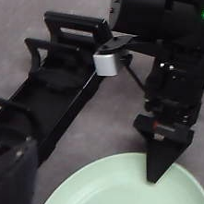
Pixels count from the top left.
Is the point at <43, 29> nearer the camera than the plate rack @ <58, 85> is?
Nope

What's the distance from my viewpoint to the point at <14, 202>, in meters? Number only.
0.113

How far is it from the point at <43, 29> over to the plate rack @ <58, 85>, in meters? Number only.
0.179

Estimate depth: the point at <86, 105>. Give it in meters. Number only.
0.608

How far into the scene is the point at <157, 55>, counting from the camera, in meters? Number only.
0.413

Depth reading at the point at <163, 67>, in meters? Number only.
0.411

